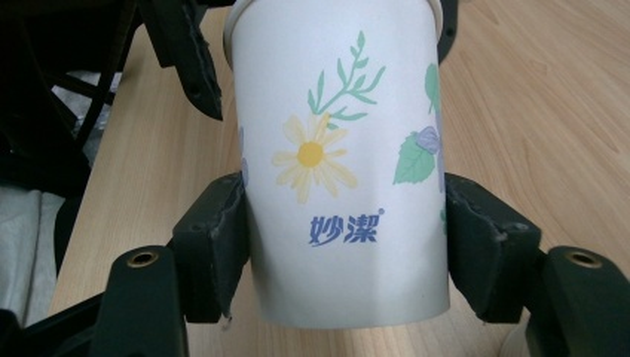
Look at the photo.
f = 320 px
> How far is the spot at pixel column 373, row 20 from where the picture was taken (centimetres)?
6.6
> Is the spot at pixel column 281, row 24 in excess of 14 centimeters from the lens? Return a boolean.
False
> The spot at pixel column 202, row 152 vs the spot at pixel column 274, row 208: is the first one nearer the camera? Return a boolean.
False
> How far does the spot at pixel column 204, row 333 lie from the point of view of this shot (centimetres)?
18.9
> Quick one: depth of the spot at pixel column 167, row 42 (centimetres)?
9.3
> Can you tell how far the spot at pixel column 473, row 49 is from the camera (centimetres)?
31.4
